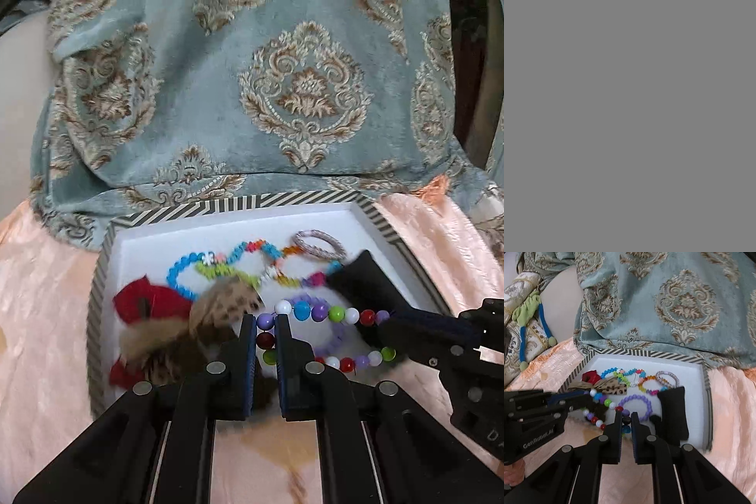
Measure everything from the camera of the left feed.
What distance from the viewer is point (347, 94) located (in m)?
0.30

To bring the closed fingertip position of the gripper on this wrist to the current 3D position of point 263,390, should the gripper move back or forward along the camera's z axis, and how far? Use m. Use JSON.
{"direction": "forward", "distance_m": 0.023}

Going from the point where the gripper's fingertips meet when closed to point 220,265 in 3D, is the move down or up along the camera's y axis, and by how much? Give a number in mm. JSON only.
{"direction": "up", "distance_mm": 26}

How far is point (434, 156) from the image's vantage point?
0.39m

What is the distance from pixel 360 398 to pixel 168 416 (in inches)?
2.55

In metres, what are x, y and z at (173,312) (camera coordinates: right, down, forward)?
(-0.065, 0.049, 0.185)

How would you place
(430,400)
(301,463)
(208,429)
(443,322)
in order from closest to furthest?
(208,429), (443,322), (301,463), (430,400)

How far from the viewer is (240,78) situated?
0.28 m

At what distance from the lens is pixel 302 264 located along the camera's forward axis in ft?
0.83

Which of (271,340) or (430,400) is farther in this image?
(430,400)

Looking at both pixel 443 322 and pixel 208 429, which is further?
pixel 443 322

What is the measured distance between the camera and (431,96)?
31.5 centimetres

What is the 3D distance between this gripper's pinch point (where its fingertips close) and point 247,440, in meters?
0.10

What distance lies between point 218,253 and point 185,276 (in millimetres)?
46

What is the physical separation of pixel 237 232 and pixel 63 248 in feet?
0.83

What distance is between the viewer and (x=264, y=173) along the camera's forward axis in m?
0.34

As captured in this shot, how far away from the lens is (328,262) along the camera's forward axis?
0.845 feet

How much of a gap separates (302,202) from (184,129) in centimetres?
19.9

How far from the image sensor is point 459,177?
392 mm

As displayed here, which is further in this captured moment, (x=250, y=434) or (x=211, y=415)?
(x=250, y=434)

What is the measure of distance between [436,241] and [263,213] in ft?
0.86

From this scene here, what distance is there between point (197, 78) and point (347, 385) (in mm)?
377

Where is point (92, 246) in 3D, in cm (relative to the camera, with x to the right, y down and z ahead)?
(-20.8, -1.0, 26.0)

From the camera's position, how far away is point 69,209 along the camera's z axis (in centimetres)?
28.1

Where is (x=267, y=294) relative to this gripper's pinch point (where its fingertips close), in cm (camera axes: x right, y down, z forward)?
(0.8, 0.2, 9.6)

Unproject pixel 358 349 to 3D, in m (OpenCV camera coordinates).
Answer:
(0.097, 0.088, 0.188)

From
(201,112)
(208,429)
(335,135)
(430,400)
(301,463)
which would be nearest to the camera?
(208,429)
